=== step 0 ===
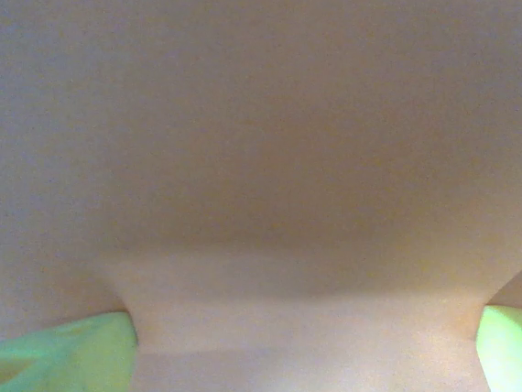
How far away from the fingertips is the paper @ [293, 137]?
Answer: 5.1 centimetres
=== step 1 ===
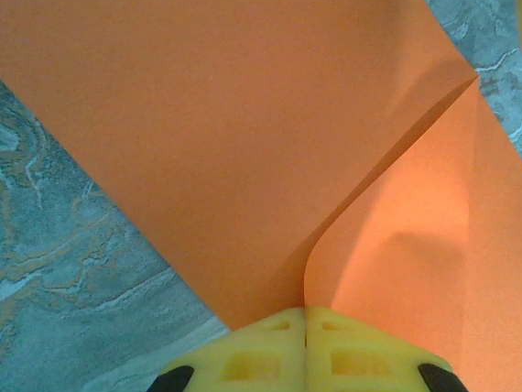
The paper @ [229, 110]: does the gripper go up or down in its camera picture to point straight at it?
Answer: Up
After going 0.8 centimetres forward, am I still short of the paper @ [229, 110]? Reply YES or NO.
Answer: YES
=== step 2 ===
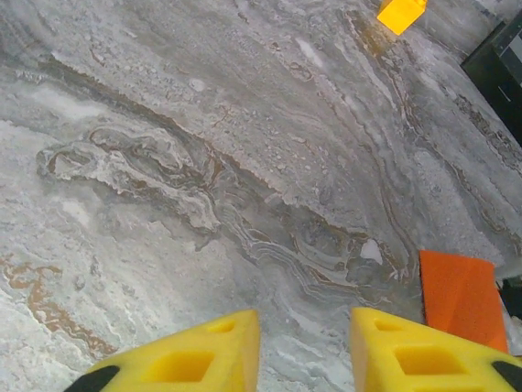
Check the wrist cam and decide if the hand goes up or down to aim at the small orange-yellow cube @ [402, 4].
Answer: Up
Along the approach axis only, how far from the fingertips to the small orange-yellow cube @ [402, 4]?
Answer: 34.0 centimetres
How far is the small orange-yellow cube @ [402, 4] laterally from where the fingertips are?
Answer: Right 10.1 centimetres
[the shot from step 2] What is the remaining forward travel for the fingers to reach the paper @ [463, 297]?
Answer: 17.6 centimetres
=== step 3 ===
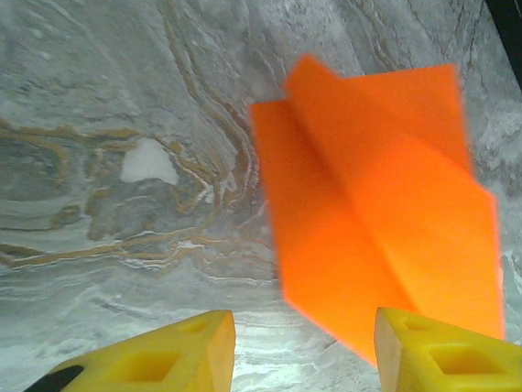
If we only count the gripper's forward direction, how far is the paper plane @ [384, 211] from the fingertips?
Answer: 6.8 centimetres
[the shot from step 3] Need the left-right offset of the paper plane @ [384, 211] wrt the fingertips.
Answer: Right 3.6 centimetres
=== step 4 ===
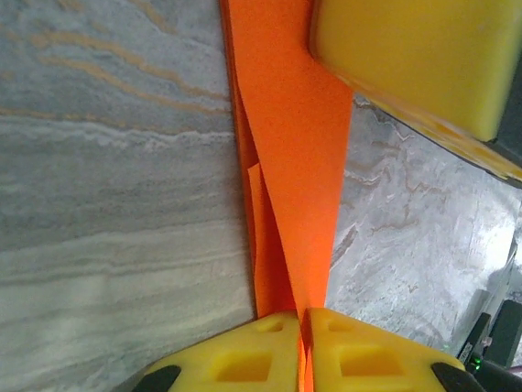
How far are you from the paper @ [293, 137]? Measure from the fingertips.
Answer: 4.9 centimetres
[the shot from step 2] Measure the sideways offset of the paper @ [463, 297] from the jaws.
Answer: Right 14.2 centimetres
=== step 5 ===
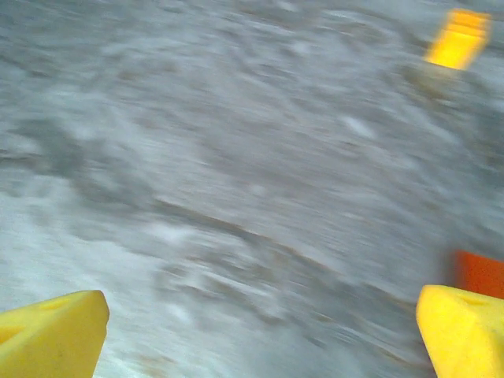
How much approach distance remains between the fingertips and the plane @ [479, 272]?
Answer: 12.1 centimetres
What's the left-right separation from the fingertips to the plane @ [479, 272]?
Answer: Right 17.2 centimetres
